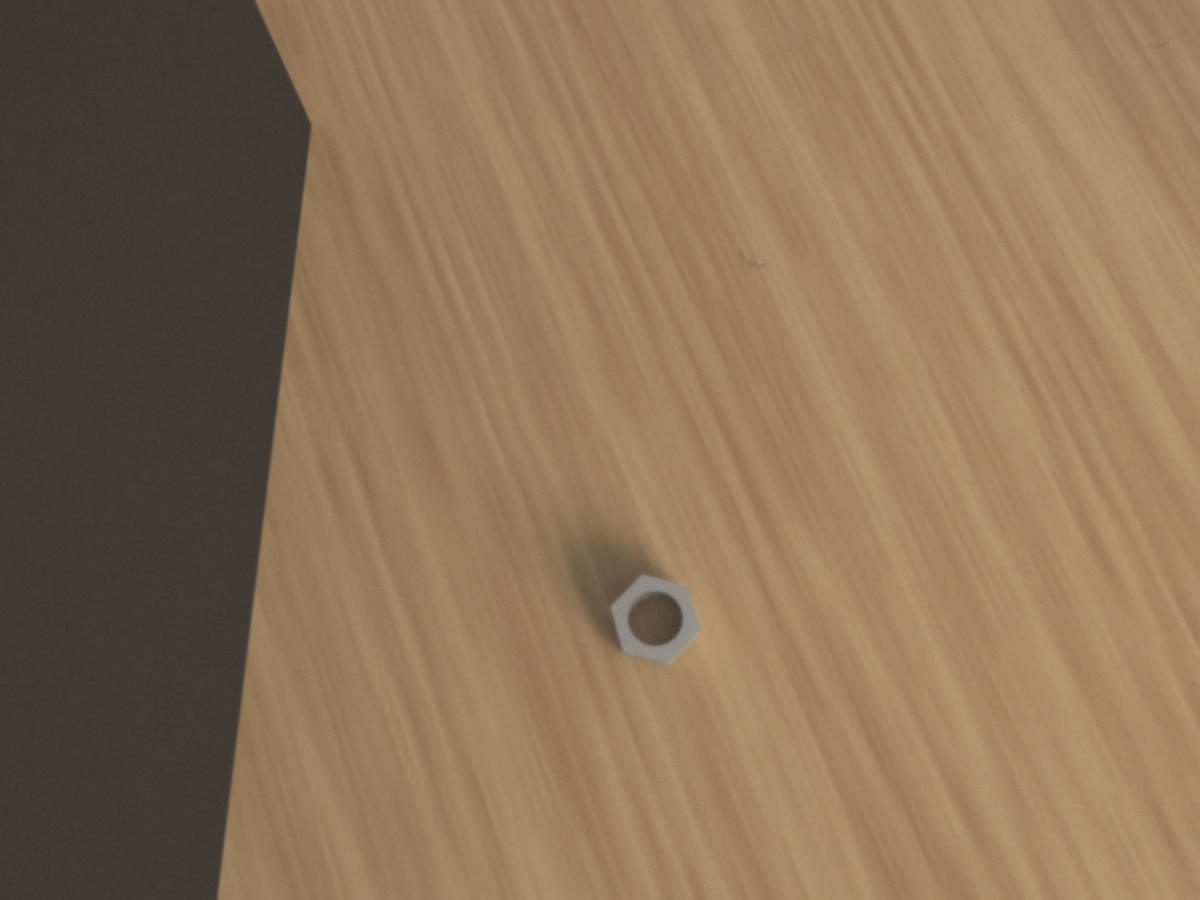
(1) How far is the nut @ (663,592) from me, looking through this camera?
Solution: About 197 millimetres.
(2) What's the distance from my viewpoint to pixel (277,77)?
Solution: About 207 millimetres.
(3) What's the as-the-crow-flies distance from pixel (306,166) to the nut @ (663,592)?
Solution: About 104 millimetres.
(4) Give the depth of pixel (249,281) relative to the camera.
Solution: About 196 millimetres.
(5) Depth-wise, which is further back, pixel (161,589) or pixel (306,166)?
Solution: Pixel (306,166).
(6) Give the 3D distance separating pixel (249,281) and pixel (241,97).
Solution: About 28 millimetres.
